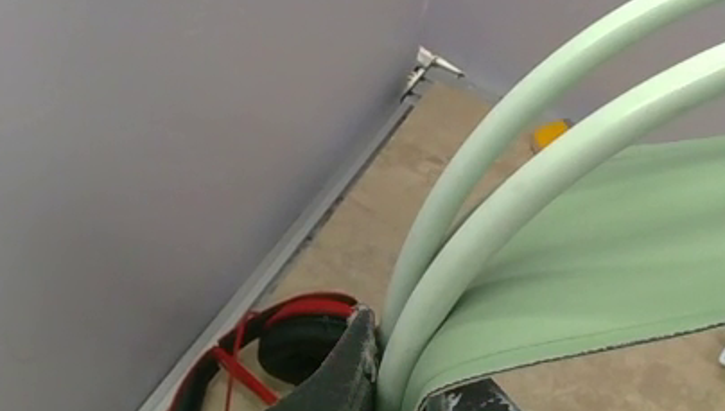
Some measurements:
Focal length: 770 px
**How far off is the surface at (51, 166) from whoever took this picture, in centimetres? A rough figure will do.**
43 centimetres

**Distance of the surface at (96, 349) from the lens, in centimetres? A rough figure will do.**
56 centimetres

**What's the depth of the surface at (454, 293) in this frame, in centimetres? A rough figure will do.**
10 centimetres

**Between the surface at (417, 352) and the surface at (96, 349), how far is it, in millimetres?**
496 millimetres

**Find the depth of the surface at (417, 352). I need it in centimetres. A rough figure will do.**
11 centimetres

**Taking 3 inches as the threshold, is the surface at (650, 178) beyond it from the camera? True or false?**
true

